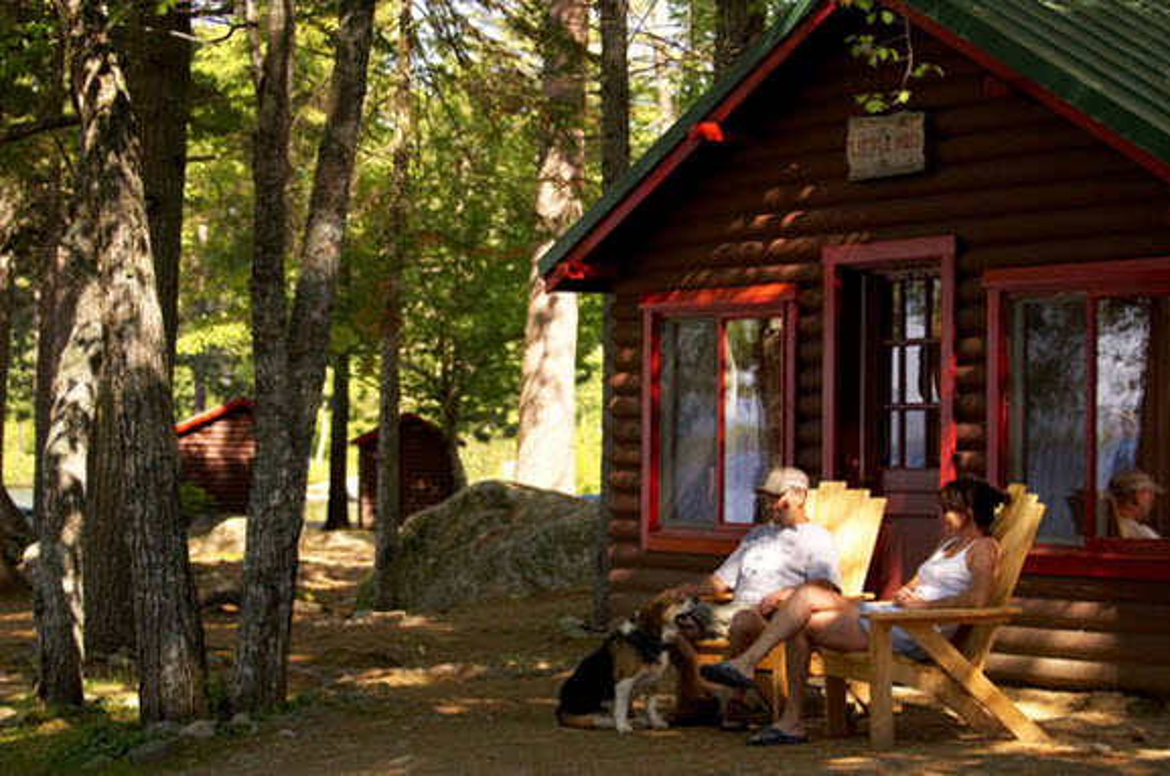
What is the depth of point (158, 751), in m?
9.070
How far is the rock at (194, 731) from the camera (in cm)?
931.2
